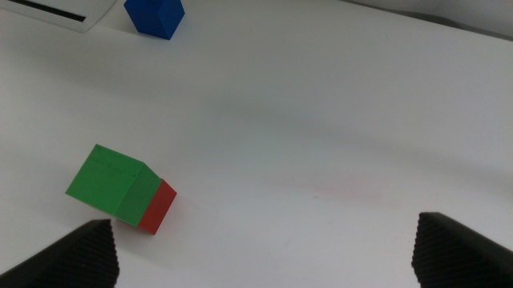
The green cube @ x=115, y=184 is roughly 49mm across.
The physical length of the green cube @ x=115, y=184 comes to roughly 68mm.
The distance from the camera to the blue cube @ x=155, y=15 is 459mm.
